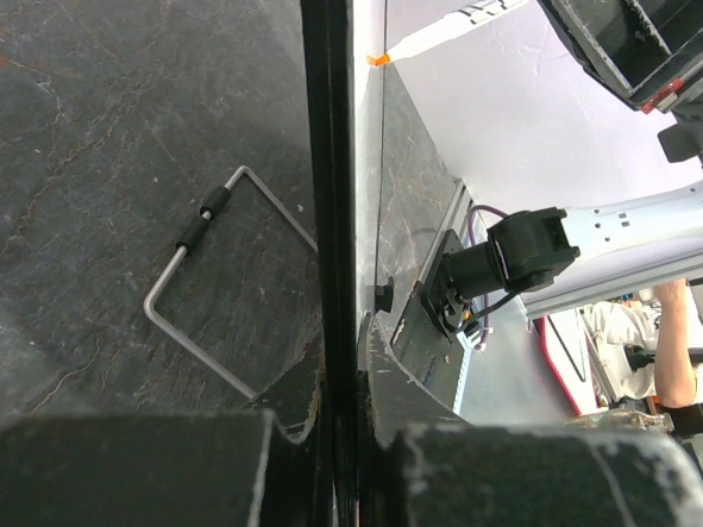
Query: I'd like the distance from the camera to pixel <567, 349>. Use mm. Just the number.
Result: 1010
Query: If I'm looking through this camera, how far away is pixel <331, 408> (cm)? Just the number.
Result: 7.9
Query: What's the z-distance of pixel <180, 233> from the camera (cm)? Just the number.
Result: 27.3
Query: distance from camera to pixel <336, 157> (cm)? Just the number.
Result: 6.6
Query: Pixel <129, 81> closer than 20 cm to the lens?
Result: No.
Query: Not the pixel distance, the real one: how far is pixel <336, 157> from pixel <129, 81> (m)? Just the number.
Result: 0.269
